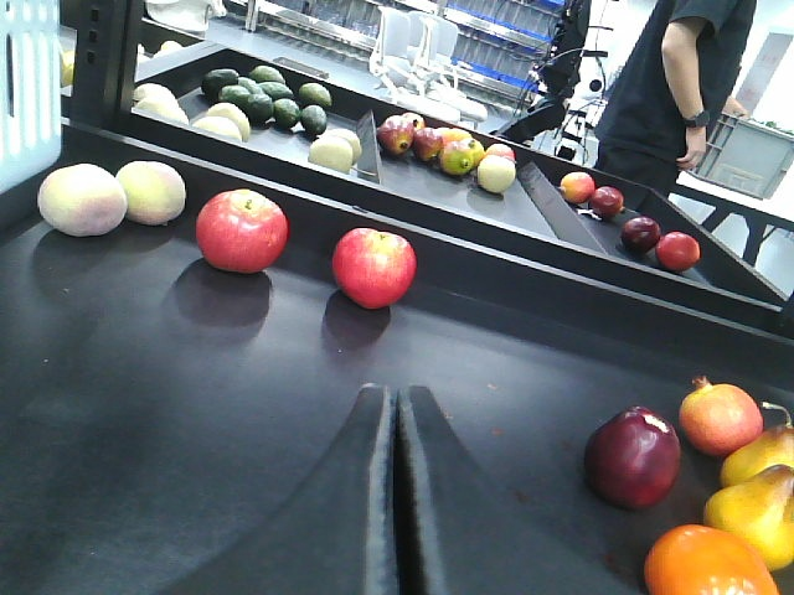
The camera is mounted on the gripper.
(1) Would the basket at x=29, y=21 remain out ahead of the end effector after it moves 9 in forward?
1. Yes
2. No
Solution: 1. Yes
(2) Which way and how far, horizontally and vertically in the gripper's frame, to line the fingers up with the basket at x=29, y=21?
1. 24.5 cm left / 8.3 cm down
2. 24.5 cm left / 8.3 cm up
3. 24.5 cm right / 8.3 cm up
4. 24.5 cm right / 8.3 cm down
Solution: 2. 24.5 cm left / 8.3 cm up
